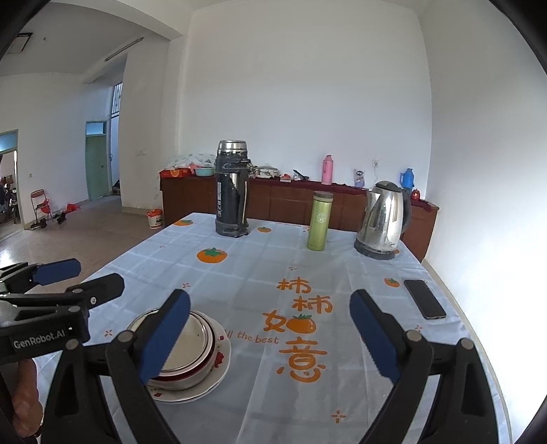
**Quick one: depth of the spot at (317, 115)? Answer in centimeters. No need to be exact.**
~240 cm

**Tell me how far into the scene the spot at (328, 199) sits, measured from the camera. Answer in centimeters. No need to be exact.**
~63 cm

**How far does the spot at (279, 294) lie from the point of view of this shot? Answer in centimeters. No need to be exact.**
~45 cm

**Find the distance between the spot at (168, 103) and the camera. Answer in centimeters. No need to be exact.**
~268 cm

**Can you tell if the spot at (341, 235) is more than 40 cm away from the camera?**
Yep

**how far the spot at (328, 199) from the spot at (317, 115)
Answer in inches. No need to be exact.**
~87 in

